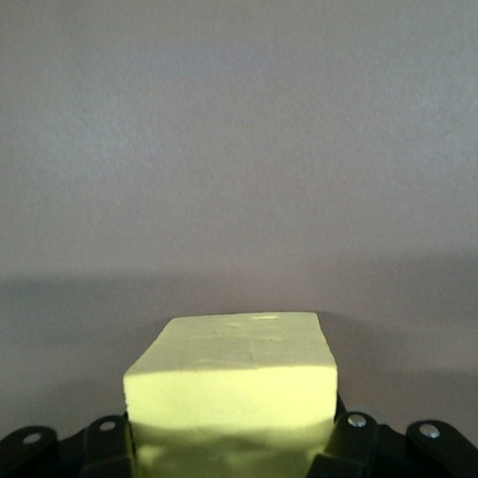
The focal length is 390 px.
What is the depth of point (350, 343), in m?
0.177
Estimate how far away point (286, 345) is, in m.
0.127
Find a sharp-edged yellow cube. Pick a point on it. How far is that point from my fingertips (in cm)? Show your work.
Where the fingertips would meet: pixel (242, 380), depth ≈ 16.4 cm
Sharp-edged yellow cube: pixel (231, 393), depth ≈ 10.9 cm
Forward = object depth - fingertip depth = 10.9 - 16.4 = -5.5 cm
Right of the fingertips ≈ 0.0 cm
Down from the fingertips ≈ -1.6 cm
Total distance = √(forward² + right² + down²) = √((-5.5)² + 0.0² + (-1.6)²) = 5.7 cm
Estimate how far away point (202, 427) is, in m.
0.110
